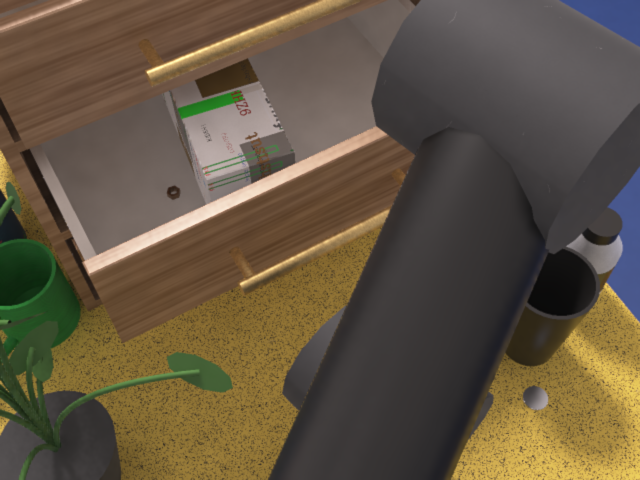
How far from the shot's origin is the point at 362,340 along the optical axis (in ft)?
1.00

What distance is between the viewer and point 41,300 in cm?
65.1

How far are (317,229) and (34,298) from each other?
0.24 m

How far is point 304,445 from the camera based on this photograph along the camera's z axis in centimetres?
30.3

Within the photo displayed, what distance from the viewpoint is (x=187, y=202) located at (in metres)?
0.64

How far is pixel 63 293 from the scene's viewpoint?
679 millimetres

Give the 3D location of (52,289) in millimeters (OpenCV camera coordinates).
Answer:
(-220, 41, 658)

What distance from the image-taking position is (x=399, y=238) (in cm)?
31.1

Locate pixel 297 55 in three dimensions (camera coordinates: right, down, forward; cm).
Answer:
(-2.1, -16.8, 73.0)

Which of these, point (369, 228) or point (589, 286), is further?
point (589, 286)

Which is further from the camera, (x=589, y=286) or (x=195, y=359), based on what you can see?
(x=589, y=286)

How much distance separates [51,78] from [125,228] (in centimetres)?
15.7

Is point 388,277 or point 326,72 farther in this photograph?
point 326,72

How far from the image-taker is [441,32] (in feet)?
1.03

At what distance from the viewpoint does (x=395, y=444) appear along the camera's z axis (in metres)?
0.29

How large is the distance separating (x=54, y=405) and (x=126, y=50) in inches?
10.53

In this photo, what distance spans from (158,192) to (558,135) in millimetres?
418

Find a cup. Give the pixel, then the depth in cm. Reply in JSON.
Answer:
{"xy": [555, 296], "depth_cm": 67.3}
